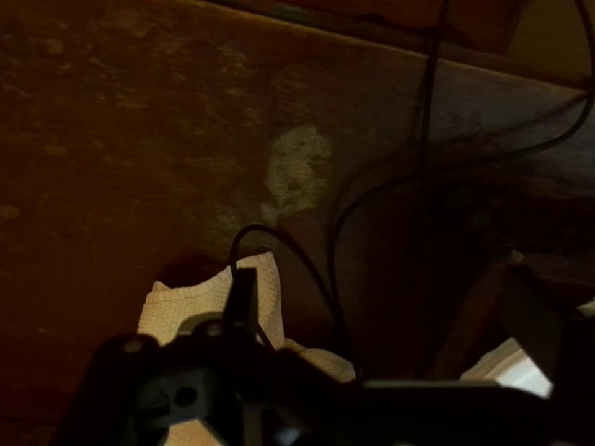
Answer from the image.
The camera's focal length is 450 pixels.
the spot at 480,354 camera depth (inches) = 10.7
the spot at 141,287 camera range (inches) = 16.9
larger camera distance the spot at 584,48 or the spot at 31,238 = spot at 31,238
